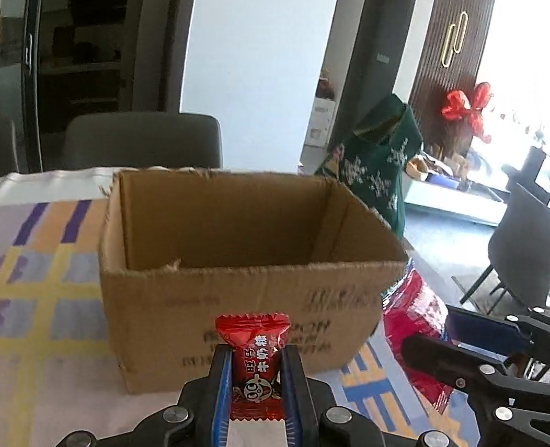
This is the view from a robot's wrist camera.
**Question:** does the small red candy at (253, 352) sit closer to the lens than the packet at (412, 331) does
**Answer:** Yes.

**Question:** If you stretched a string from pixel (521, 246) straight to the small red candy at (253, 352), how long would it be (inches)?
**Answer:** 57.7 inches.

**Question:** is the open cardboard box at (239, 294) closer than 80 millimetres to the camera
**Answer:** No.

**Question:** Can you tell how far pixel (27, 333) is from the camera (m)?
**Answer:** 0.254 metres.

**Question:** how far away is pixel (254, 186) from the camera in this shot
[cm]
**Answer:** 32.4 centimetres.

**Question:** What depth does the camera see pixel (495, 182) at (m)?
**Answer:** 2.955 metres.

